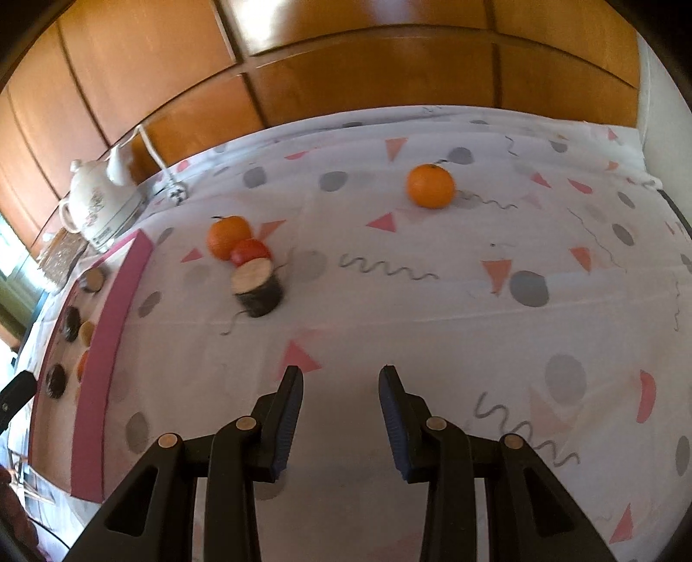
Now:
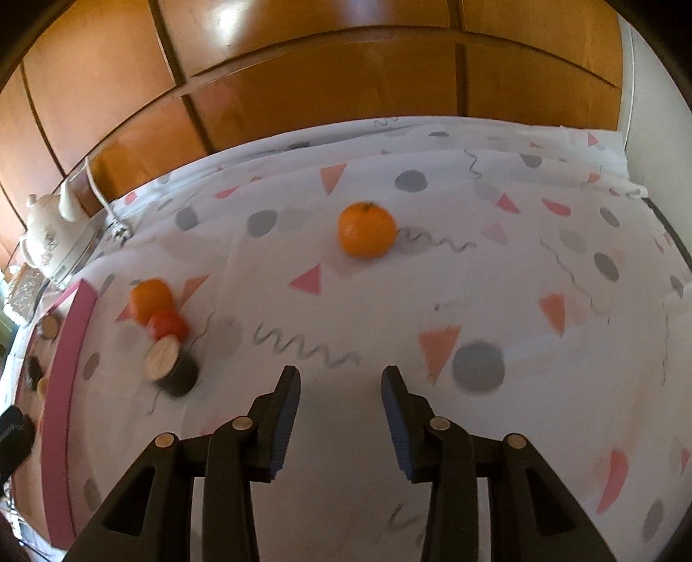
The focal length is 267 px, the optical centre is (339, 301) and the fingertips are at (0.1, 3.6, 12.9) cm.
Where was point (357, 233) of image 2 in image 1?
[426, 186]
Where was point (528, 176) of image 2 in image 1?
[557, 160]
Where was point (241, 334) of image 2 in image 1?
[327, 261]
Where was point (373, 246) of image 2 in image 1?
[439, 197]
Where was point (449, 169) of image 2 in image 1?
[491, 148]
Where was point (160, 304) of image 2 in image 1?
[243, 236]
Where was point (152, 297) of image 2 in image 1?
[236, 230]
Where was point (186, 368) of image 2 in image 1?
[272, 289]
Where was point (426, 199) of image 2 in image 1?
[474, 170]
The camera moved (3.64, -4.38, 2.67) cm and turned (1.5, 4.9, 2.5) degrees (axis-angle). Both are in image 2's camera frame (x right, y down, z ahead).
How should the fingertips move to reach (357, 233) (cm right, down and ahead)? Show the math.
In image 1: (426, 186)
Lens distortion: too large to triangulate
Depth ~ 16.7 cm
Right of the camera = (x - centre x) * depth / focal length = (357 - 339) * 16.7 / 267 = 1.1 cm
Down from the camera = (y - centre y) * depth / focal length = (233 - 301) * 16.7 / 267 = -4.3 cm
From the fingertips = (right, down, depth) - fingertips = (1.1, -4.3, 16.7) - (0.1, 3.6, 12.9) = (1.0, -7.9, 3.8) cm
Is that point where the fingertips would close? no
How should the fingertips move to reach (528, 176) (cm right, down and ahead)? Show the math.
In image 1: (557, 160)
Lens distortion: too large to triangulate
Depth ~ 19.3 cm
Right of the camera ~ 18.7 cm
Down from the camera ~ -12.4 cm
From the fingertips = (right, down, depth) - fingertips = (18.7, -12.4, 19.3) - (0.1, 3.6, 12.9) = (18.6, -16.0, 6.4) cm
Is that point where the fingertips would close? no
